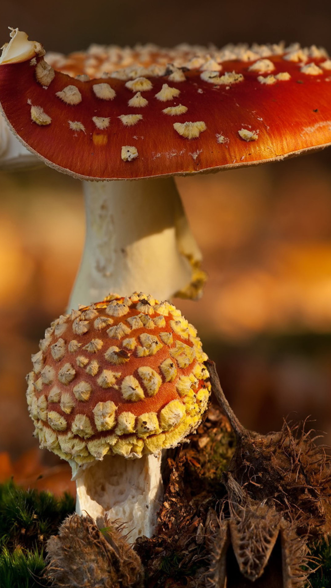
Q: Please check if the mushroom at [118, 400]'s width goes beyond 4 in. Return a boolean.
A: False
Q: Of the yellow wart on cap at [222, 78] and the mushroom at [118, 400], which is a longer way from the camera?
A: yellow wart on cap
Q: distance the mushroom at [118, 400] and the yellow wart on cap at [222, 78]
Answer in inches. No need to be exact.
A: 4
